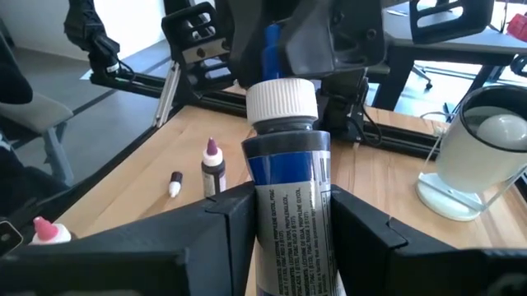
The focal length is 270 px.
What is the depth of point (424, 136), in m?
0.600
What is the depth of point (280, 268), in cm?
8.8
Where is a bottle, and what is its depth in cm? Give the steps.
Location: (286, 152)
Opposite edges: (256, 191), (329, 185)
Span in the image = √((329 − 256)² + (191 − 185)²) = 73 px
Physical span ≈ 2.6 cm
Distance from the camera = focal length × physical span ÷ span in the image = 270 × 2.6 ÷ 73 = 9.6 cm
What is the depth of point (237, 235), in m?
0.069
